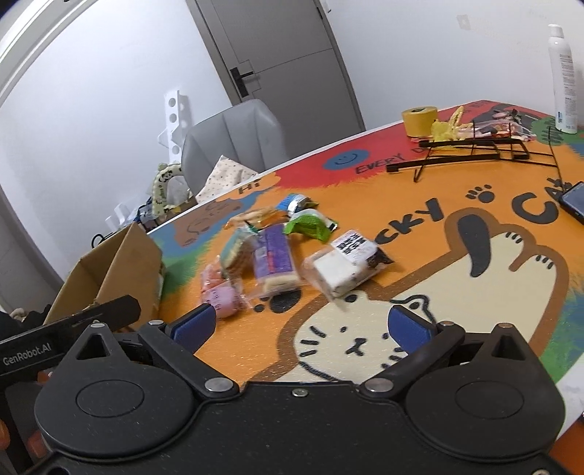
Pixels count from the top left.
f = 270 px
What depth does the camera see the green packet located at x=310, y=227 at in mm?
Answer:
334
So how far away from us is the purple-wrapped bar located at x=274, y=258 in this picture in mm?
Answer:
296
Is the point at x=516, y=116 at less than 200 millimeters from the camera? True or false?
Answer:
False.
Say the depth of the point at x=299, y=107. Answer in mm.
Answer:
1851
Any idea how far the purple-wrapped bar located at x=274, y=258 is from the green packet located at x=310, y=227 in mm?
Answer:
67
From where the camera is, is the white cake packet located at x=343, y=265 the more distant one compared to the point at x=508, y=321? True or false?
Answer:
True.
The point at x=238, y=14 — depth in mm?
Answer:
1388
